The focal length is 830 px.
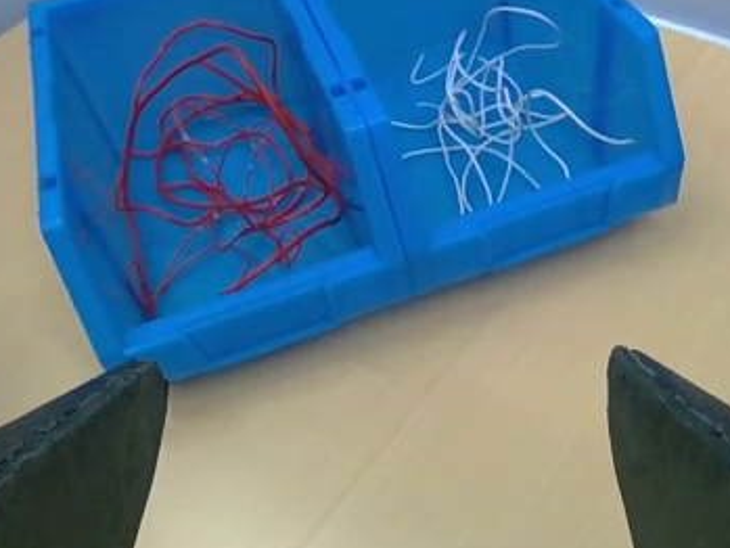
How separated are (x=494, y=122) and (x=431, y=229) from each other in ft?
0.487

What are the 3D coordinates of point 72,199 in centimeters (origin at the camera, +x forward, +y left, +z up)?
(39.2, 13.6, 3.5)

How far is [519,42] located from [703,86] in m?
0.123

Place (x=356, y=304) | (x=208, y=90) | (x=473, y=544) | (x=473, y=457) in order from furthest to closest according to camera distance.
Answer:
1. (x=208, y=90)
2. (x=356, y=304)
3. (x=473, y=457)
4. (x=473, y=544)

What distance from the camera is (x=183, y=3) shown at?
0.509 meters

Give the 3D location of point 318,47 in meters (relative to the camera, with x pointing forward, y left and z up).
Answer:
(0.422, 0.023, 0.116)

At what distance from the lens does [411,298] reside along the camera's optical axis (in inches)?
16.66

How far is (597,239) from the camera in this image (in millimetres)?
457

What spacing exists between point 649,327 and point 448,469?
128mm

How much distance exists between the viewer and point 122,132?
54.2 cm

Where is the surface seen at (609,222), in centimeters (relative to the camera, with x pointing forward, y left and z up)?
(42.5, -12.8, 2.7)

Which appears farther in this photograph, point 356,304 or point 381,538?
point 356,304

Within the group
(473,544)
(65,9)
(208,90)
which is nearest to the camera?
(473,544)

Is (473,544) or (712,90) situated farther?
(712,90)

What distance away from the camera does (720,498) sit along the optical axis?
9.4 cm

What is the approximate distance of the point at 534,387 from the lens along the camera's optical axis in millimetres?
404

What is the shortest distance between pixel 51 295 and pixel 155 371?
37.7 cm

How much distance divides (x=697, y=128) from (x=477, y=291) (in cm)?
18.5

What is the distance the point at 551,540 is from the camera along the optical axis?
1.164 ft

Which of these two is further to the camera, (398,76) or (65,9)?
(398,76)

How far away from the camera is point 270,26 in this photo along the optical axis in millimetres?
533

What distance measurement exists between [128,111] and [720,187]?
0.369 meters

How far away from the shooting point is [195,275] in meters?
0.481
